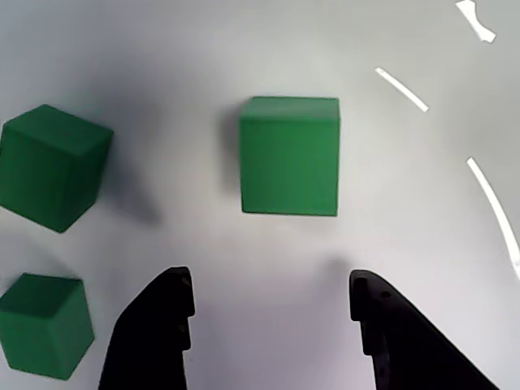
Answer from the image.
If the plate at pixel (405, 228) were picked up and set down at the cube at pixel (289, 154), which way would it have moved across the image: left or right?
left
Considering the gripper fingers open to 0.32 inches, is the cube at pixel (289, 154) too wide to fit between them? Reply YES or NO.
YES
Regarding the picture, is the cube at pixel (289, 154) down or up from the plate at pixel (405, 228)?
up
